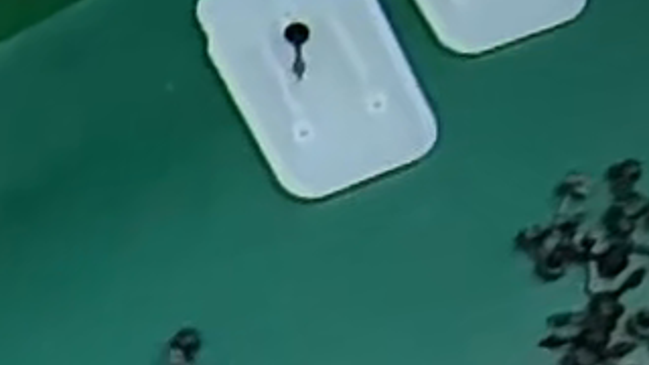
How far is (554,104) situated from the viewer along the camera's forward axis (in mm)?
391

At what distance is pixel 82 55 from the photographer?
39.7 cm

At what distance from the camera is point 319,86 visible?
15.35 inches

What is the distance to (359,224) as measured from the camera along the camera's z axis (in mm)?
374

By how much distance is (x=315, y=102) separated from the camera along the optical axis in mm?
387

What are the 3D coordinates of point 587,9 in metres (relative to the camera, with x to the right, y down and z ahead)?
(0.070, -0.046, 0.402)

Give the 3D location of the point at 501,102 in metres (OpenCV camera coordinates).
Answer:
(0.046, -0.021, 0.391)

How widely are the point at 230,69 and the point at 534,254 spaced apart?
9.2 centimetres

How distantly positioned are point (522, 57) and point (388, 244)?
2.55 inches

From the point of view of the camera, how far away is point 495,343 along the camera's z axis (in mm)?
361

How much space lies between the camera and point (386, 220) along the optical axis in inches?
14.77

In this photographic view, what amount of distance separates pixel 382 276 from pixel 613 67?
3.39 inches

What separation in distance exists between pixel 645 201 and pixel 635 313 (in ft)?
0.099

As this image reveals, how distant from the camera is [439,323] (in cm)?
36.3

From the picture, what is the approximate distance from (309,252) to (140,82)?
0.065m

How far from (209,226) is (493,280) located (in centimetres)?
7.1

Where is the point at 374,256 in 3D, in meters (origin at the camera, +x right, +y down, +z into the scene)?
(0.012, 0.018, 0.371)

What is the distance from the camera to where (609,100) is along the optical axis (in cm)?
39.2
